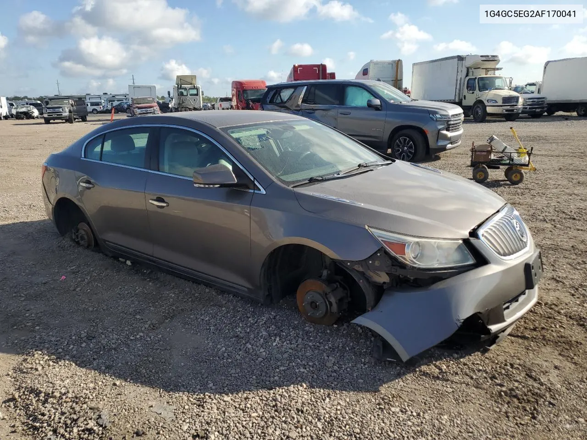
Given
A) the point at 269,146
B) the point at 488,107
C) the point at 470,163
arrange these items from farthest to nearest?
1. the point at 488,107
2. the point at 470,163
3. the point at 269,146

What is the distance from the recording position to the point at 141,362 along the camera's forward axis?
9.79ft

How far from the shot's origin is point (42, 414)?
8.29ft

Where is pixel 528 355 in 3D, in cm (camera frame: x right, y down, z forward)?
(153, 89, 285)

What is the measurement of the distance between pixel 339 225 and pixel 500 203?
4.44ft

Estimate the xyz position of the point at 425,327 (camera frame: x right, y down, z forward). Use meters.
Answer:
(0.76, 0.62, 2.53)

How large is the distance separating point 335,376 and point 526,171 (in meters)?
8.32

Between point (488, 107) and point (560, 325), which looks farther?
point (488, 107)

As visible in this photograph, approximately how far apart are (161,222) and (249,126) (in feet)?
3.74

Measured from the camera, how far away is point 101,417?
248cm

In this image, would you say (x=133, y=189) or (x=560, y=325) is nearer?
(x=560, y=325)

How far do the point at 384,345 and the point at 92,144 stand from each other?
12.0ft

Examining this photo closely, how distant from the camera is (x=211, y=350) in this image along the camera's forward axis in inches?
121

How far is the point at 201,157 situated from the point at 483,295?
2365 millimetres

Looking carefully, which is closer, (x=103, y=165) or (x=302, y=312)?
(x=302, y=312)

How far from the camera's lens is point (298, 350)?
3016mm

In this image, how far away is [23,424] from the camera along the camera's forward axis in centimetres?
246

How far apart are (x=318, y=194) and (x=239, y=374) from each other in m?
1.31

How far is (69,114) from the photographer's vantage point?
3522 cm

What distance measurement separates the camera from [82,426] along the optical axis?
95.3 inches

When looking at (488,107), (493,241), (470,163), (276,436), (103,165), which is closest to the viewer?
(276,436)

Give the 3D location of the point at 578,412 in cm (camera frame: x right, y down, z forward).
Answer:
(154, 104, 236)

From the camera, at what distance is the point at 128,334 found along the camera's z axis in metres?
3.34
